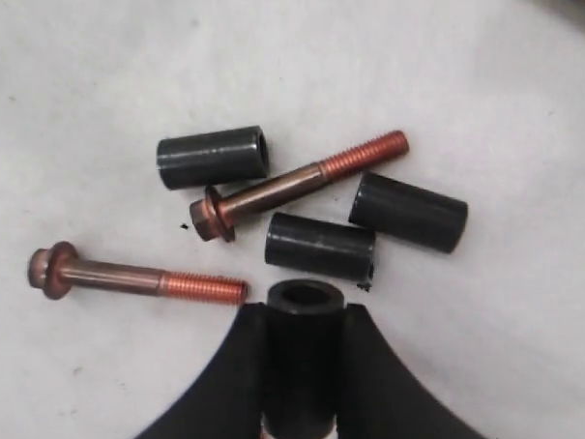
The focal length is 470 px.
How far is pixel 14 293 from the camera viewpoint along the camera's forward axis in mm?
181

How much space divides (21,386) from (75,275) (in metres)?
0.05

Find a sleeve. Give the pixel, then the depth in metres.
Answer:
(304, 371), 0.104 metres

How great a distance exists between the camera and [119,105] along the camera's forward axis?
6.61 inches

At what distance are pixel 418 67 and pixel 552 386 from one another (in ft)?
0.37

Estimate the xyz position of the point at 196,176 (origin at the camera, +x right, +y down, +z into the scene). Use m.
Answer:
(-0.031, -0.014, 0.155)

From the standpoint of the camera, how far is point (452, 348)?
0.16m

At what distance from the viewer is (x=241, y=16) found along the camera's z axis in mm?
158

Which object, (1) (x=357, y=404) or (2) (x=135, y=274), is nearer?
(1) (x=357, y=404)

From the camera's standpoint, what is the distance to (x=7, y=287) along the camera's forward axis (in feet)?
0.60

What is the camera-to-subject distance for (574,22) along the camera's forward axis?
0.14 metres

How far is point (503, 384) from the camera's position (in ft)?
0.52

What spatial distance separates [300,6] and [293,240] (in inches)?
3.05

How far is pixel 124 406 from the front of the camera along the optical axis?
0.588 feet

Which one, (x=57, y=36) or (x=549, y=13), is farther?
(x=57, y=36)

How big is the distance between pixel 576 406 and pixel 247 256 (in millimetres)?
119

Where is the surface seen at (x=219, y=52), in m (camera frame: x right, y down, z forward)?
(-0.025, -0.057, 0.161)
